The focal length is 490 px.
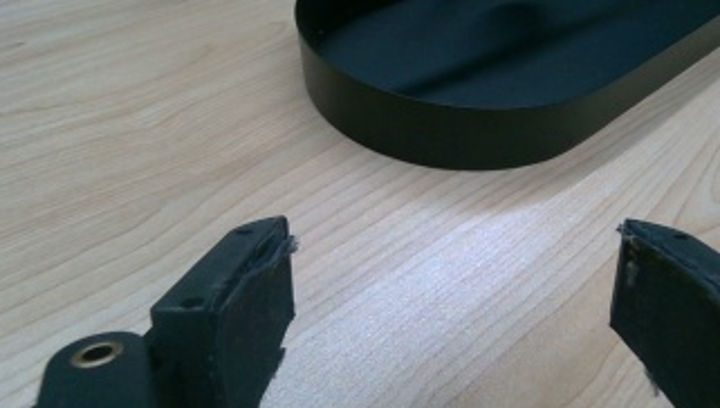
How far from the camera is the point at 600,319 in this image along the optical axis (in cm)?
14.6

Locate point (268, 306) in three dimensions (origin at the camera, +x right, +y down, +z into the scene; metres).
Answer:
(-0.016, 0.018, 0.086)

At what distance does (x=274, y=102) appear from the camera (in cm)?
22.5

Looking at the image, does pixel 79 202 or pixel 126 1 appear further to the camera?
pixel 126 1

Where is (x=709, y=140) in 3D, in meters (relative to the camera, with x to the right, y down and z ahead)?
(0.154, -0.028, 0.201)

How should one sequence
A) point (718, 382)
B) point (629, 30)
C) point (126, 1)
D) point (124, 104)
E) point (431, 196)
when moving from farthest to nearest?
point (126, 1) > point (629, 30) > point (124, 104) > point (431, 196) > point (718, 382)

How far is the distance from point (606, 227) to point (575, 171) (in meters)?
0.030

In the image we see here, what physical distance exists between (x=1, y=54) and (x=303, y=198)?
7.09 inches

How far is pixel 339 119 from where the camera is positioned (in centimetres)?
20.4

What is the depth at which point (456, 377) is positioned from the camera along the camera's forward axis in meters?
0.136

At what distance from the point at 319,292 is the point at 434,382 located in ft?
0.151

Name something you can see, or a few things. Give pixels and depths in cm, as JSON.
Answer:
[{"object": "tray", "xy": [514, 122], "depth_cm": 17.4}]

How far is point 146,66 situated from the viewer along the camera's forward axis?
246 mm

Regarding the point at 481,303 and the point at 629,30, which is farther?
the point at 629,30

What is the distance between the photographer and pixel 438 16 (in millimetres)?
272

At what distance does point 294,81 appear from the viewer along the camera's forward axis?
0.773ft

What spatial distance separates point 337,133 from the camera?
0.210m

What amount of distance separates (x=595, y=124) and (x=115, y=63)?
0.224 m
